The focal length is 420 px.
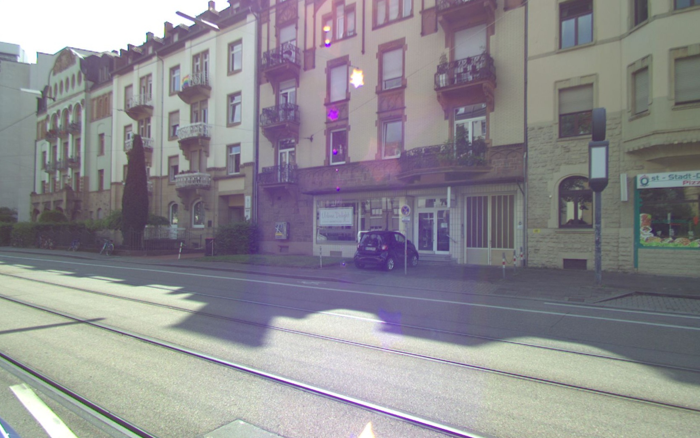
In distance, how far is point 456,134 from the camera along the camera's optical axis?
1885 cm

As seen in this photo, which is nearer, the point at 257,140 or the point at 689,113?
the point at 689,113

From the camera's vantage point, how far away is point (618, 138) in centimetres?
1588

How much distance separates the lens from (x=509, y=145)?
18.1 meters

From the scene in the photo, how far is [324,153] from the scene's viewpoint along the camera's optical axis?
2396 cm

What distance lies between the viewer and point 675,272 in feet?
48.2

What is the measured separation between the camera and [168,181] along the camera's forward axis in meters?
33.5

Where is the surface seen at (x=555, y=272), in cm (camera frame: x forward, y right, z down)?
(1654, 796, 201)

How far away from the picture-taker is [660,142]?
14273mm

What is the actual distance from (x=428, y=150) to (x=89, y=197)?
37106mm

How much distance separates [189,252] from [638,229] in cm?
2429

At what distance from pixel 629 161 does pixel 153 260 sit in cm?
2334

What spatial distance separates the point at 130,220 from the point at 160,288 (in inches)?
670

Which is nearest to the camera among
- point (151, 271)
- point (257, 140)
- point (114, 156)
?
point (151, 271)

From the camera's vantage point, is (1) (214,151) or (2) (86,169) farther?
(2) (86,169)

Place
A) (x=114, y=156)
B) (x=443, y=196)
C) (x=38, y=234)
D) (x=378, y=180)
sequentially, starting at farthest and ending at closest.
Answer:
(x=114, y=156) → (x=38, y=234) → (x=378, y=180) → (x=443, y=196)

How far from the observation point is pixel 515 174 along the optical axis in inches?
707

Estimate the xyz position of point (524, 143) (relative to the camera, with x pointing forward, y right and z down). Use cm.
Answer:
(1780, 727, -304)

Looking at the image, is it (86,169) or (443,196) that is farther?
(86,169)

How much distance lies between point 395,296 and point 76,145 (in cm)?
4466

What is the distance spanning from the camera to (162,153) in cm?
3402

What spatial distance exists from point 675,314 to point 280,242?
19.7 meters

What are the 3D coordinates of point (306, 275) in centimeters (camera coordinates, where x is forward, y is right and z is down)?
(1621, -169, 213)
